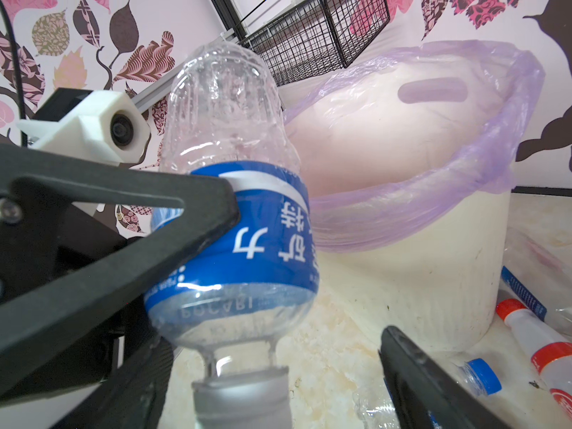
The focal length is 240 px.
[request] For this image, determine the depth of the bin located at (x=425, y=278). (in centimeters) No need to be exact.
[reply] 22 cm
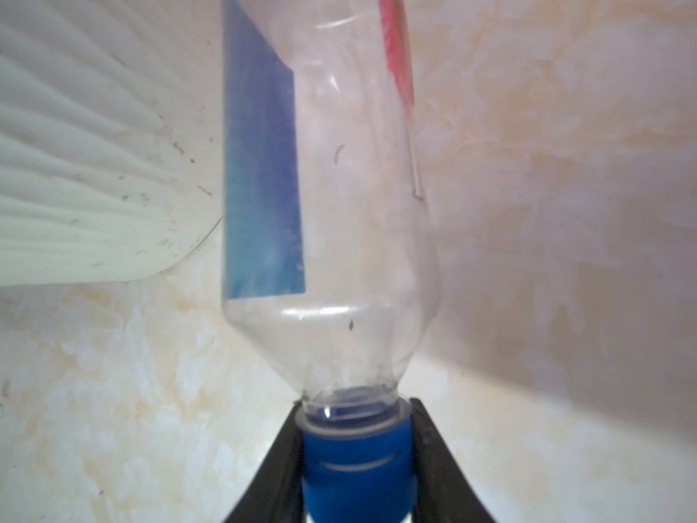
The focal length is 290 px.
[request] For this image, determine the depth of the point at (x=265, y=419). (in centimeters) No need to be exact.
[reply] 17 cm
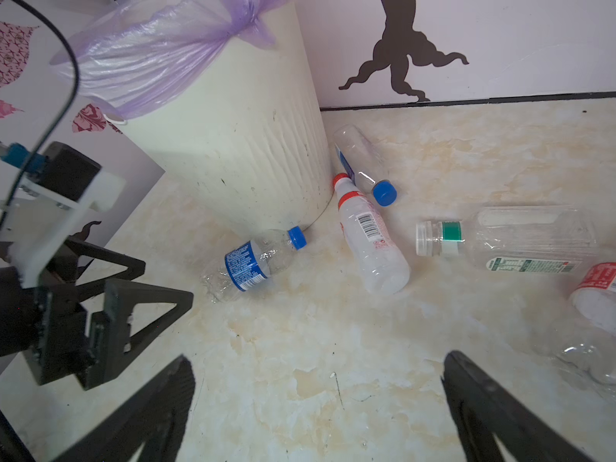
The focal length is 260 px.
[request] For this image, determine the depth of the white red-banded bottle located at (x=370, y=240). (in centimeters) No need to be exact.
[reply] 31 cm
